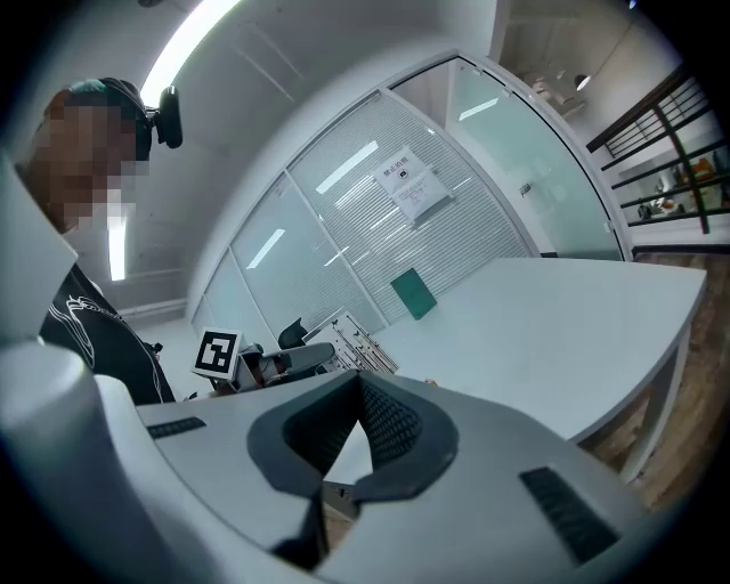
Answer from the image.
If you stretched a string from the spot at (278, 144) straight to the spot at (362, 342), how long would it be (centimeters)?
Answer: 210.3 cm
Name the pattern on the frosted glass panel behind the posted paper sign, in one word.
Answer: Stripes
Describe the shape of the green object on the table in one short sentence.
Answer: It is a flat rectangle.
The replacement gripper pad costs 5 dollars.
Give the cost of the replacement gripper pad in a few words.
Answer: 5 dollars
Of the spot at (273, 151) and the spot at (480, 317), which lies nearer to the camera?
Answer: The spot at (480, 317)
If I'm looking through this camera, how far away is the spot at (227, 297) (centimeters)?
Answer: 187.8 cm
How much more distant than the spot at (362, 342) is the spot at (278, 144) (centimeters)?
Answer: 108.9 cm
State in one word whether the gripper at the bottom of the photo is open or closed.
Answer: Closed
